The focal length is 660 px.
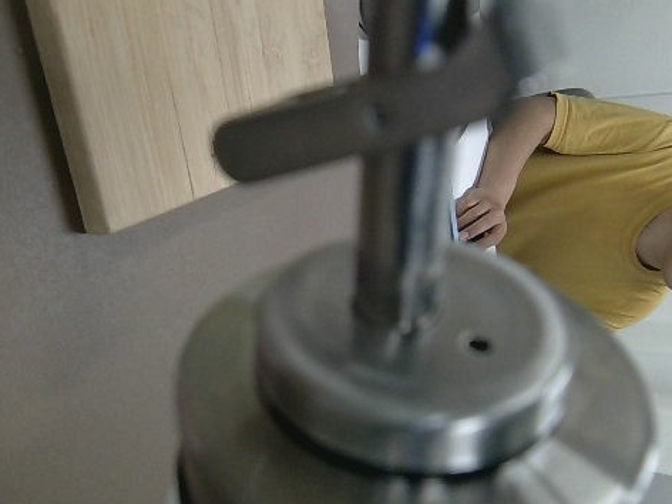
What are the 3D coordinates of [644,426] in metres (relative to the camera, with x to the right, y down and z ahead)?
(0.060, 0.034, 0.131)

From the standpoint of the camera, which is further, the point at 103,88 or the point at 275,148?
the point at 103,88

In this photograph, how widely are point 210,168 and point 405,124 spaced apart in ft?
0.897

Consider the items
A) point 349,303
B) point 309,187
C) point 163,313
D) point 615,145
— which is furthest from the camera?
point 615,145

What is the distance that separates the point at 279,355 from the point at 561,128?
1283mm

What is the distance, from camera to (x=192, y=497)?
4.96 inches

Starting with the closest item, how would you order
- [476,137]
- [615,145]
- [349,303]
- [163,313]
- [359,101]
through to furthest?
[359,101], [349,303], [163,313], [476,137], [615,145]

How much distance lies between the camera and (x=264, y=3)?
41.1cm

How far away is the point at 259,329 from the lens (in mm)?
134

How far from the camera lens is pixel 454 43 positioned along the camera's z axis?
0.108 m

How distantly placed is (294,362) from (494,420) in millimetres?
38

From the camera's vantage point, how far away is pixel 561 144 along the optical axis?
1.321 m

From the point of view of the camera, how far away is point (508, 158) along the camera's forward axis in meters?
1.209

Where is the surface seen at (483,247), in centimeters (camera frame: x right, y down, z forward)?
(23.7, -0.8, 107.9)

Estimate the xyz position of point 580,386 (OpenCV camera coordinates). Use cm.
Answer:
(4.9, 2.7, 13.5)

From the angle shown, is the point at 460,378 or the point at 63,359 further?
the point at 63,359

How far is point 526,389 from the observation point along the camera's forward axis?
0.121 meters

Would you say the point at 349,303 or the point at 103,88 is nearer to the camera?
the point at 349,303

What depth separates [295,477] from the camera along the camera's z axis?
118 millimetres

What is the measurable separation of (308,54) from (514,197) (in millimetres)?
1020

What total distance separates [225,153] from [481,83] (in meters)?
0.047

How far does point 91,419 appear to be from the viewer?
0.320 m

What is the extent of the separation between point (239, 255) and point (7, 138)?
172mm
